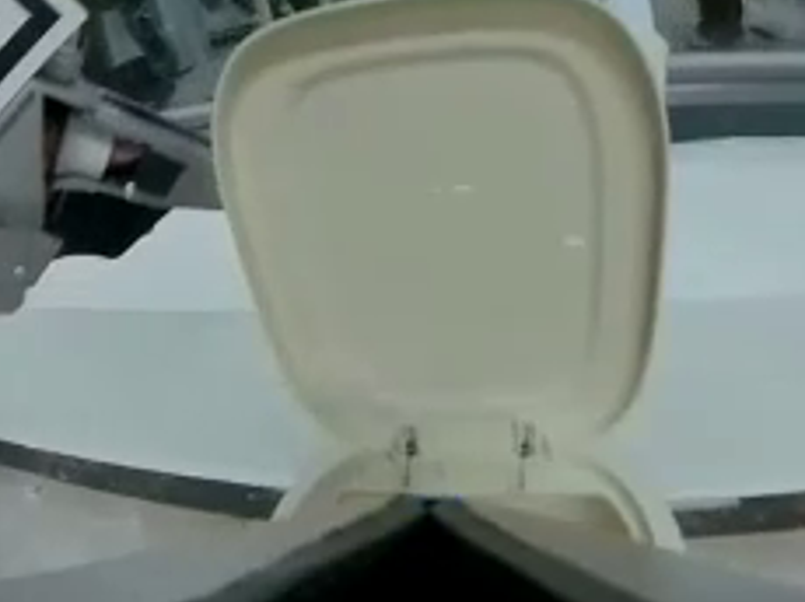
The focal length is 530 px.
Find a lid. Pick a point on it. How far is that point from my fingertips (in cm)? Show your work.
Where the fingertips would meet: at (400, 486), depth ≈ 10.7 cm
Lid: at (439, 169), depth ≈ 21.8 cm
Forward = object depth − fingertip depth = 21.8 − 10.7 = 11.1 cm
Right of the fingertips ≈ 1.0 cm
Down from the fingertips ≈ -8.2 cm
Distance = √(forward² + right² + down²) = √(11.1² + 1.0² + (-8.2)²) = 13.8 cm
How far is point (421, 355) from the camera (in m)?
0.267
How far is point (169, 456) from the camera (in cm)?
61.2
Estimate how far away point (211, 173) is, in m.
0.235
